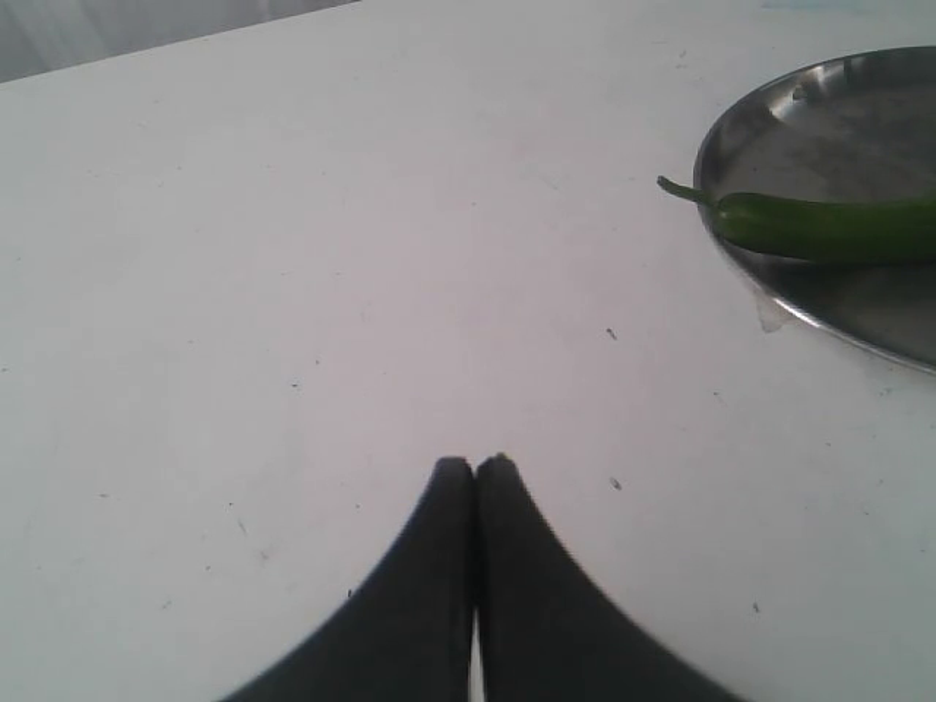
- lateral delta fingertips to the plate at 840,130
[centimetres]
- right: 20.0 cm
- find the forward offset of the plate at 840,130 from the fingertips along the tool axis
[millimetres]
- roughly 301 mm
